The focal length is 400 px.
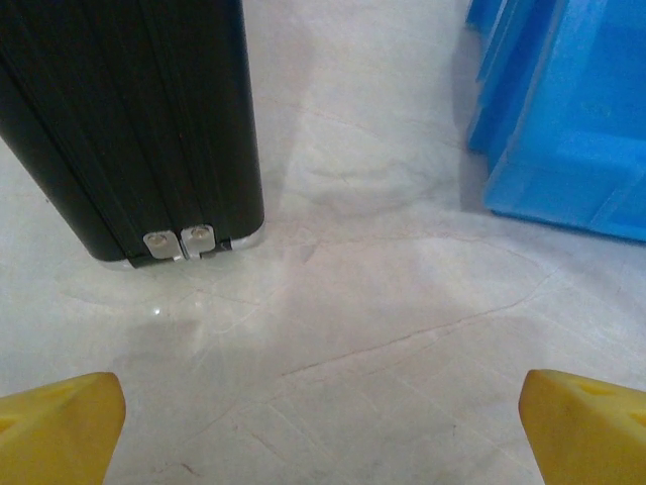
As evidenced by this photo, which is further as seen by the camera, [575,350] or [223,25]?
[575,350]

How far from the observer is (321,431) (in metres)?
0.129

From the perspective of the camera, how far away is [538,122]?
0.418 feet

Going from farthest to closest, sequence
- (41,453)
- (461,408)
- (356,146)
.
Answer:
(356,146), (461,408), (41,453)

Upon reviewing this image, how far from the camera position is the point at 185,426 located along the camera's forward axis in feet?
0.421

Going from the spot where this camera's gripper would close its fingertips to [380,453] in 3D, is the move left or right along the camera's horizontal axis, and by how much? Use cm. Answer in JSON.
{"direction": "right", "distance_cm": 1.9}

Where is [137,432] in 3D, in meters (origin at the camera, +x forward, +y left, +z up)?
(0.127, 0.058, -0.061)

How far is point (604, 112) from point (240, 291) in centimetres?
23.1

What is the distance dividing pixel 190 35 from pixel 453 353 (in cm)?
13.1

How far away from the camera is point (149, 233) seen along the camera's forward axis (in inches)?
5.15

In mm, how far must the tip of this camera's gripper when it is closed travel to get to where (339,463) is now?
46

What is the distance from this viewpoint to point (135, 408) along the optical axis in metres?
0.131

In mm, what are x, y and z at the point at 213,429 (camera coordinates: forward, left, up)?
(128, 34, -61)

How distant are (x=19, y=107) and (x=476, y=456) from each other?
15.9 cm

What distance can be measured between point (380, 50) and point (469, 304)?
19.0 cm

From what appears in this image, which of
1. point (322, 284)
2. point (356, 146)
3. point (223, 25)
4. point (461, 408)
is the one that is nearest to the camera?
point (223, 25)

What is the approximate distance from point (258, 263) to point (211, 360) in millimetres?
44

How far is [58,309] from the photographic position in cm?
15.1

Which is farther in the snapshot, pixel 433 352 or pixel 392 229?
pixel 392 229

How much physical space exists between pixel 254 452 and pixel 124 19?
0.122 metres

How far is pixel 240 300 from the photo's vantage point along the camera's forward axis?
0.511 ft

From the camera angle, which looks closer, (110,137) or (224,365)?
(110,137)

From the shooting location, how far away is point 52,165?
10.2cm

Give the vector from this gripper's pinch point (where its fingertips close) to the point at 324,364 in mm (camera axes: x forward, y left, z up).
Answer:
(49, -2, -8)

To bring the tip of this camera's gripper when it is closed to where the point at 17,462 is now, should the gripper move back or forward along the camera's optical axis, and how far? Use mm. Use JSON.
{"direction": "back", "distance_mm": 30}

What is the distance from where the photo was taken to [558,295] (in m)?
0.162

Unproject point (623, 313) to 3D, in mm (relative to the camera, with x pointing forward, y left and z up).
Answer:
(158, -123, -28)
